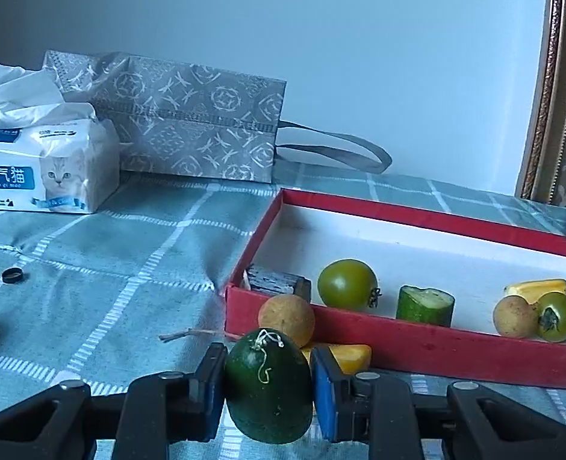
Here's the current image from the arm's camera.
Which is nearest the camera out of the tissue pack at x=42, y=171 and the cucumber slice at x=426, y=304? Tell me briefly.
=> That's the cucumber slice.
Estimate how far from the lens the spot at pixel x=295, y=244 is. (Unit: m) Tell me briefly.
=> Estimated at 0.363 metres.
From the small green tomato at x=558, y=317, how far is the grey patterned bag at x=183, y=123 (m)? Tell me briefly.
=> About 0.408 metres.
